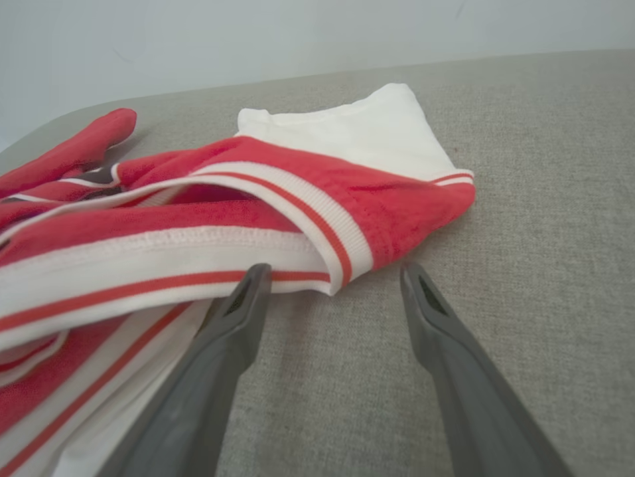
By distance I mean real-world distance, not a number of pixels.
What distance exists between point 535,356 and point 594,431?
23mm

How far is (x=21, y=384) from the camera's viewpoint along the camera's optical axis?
0.094 metres

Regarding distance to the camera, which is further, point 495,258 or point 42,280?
point 495,258

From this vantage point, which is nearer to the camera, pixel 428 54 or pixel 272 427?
pixel 272 427

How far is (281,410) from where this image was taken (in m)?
0.105

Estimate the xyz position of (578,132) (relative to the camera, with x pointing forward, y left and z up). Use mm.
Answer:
(152, -133, 54)

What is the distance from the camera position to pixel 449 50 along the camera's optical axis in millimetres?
396

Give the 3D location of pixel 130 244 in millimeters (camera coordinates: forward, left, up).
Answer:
(96, 52, -2)

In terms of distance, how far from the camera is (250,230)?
4.17 inches

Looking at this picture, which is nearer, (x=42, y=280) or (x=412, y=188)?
(x=42, y=280)

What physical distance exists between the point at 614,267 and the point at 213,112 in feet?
0.929

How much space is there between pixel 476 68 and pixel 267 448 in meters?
0.278

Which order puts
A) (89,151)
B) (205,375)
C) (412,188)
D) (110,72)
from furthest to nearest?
(110,72) > (89,151) > (412,188) > (205,375)

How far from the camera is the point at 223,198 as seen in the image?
0.113 metres

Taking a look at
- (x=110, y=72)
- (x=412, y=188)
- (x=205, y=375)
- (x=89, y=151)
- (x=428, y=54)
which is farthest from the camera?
(x=110, y=72)

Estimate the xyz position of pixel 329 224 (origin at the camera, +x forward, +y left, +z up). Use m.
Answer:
(0.100, -0.004, 0.004)

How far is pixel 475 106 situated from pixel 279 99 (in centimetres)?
14.7

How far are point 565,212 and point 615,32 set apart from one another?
0.376m

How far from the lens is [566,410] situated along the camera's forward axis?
0.274ft

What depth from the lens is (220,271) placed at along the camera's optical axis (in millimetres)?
103

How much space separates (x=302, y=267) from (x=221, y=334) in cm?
3.9

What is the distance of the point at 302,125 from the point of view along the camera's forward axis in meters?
0.205

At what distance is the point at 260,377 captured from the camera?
114 millimetres
